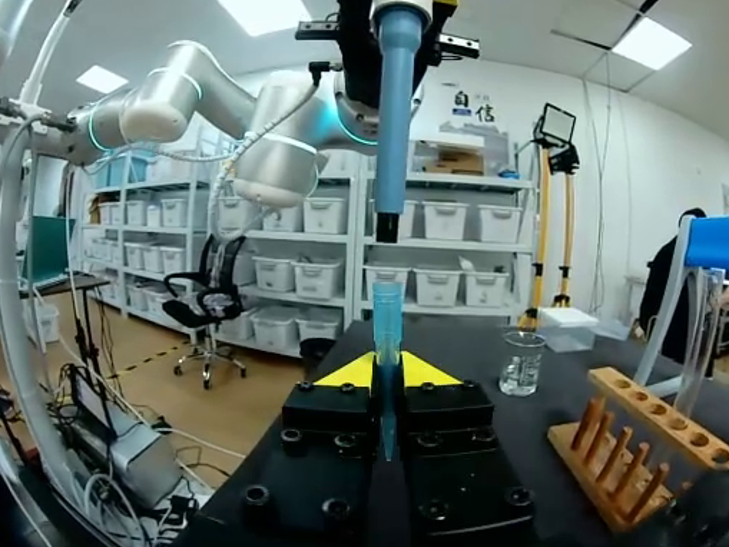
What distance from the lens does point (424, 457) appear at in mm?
69

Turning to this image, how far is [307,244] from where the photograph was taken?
2.417 meters

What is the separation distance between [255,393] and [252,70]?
2.980 metres

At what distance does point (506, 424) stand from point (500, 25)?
2.515 m

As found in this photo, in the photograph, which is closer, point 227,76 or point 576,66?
point 227,76

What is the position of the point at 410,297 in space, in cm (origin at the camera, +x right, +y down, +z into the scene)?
(29.8, 15.6, 196.4)

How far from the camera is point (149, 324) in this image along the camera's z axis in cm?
247.4

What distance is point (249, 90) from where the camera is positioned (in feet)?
8.205

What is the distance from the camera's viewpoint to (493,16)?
4.726 ft

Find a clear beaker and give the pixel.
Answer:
(523, 362)

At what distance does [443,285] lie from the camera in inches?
71.05

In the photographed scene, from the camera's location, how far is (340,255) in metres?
2.358

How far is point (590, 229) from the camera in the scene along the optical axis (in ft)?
6.670

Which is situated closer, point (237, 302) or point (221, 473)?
point (221, 473)

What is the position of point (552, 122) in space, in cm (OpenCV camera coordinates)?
(111.5, -89.0, 138.4)

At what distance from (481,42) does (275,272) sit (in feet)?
8.057

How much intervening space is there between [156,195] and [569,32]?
13.800 ft

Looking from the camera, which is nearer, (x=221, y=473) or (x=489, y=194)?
(x=221, y=473)
